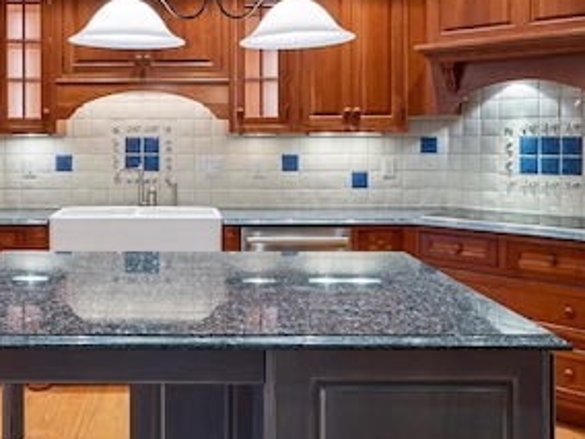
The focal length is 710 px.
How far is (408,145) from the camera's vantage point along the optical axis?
431 centimetres

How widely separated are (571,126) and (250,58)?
5.80 ft

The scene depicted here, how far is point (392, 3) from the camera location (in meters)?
3.93

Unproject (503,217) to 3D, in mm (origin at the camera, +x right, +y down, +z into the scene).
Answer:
(1083, -26, 3813)

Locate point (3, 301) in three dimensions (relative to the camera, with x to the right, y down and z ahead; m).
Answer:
(-0.76, 0.21, 1.82)

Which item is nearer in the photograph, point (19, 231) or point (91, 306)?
point (91, 306)

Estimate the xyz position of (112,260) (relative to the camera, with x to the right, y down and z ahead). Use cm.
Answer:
(-62, 14, 240)

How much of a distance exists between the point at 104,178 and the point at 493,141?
7.53 feet

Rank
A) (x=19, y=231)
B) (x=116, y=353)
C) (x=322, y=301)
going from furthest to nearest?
1. (x=19, y=231)
2. (x=322, y=301)
3. (x=116, y=353)

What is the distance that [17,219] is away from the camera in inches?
143

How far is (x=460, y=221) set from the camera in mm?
3669

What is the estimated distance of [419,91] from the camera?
3993 millimetres

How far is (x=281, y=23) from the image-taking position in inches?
88.4

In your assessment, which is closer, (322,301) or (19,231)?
(322,301)

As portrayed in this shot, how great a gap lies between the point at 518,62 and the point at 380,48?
28.7 inches

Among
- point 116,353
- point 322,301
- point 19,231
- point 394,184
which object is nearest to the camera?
point 116,353

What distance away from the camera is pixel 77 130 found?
4.16 m

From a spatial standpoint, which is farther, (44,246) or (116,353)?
(44,246)

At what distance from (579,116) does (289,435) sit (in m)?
2.91

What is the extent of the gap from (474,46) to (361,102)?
0.67 metres

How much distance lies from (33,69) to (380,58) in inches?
76.9

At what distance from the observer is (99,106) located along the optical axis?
4.16m

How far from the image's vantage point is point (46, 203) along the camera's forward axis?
13.7 feet
